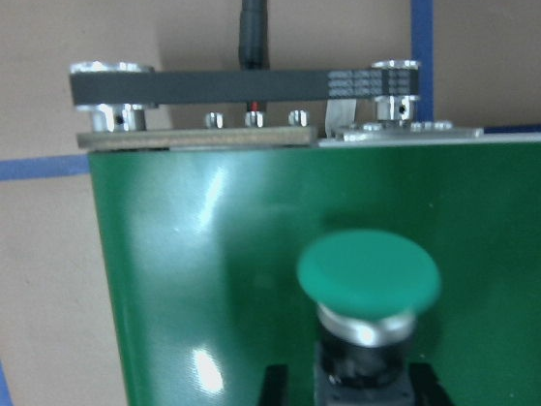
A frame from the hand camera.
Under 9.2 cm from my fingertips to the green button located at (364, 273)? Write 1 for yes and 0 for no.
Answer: 1
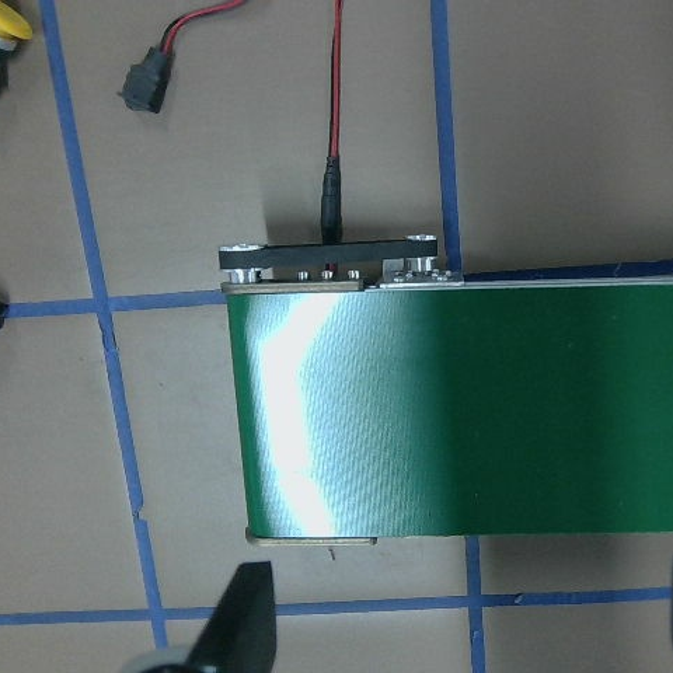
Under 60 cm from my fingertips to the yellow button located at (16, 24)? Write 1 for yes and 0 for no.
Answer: 1
